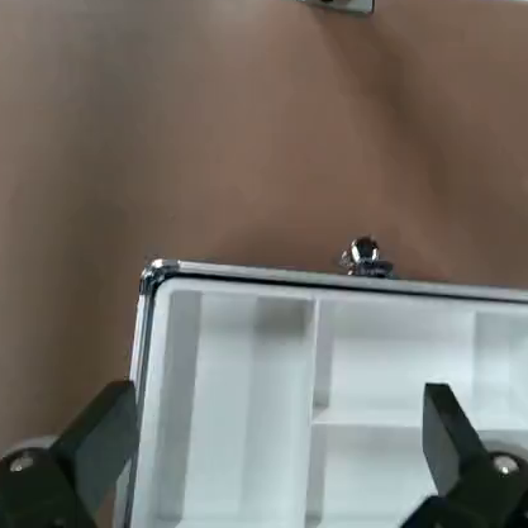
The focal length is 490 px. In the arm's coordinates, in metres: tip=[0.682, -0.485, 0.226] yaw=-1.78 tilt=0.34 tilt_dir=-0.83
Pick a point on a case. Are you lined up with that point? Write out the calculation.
Case: at (279, 379)
Where the gripper would land: (251, 349)
Offset right in the image ≈ 0.017 m
Offset up in the image ≈ -0.018 m
Image right, in the arm's axes = (cos(yaw), sin(yaw)) = (cos(-1.78), sin(-1.78)) = (-0.208, -0.978)
Image up, in the arm's axes = (-sin(yaw), cos(yaw)) = (0.978, -0.208)
Move = offset right · image right + offset up · image up = 0.017 · (-0.208, -0.978) + (-0.018) · (0.978, -0.208) = (-0.021, -0.013) m
Target = tip + move = (0.682, -0.485) + (-0.021, -0.013) = (0.661, -0.498) m
Length of the move = √((-0.021)² + (-0.013)²) = 0.025 m
Lined up (within 0.02 m)? 0.025 ≥ 0.02, so no
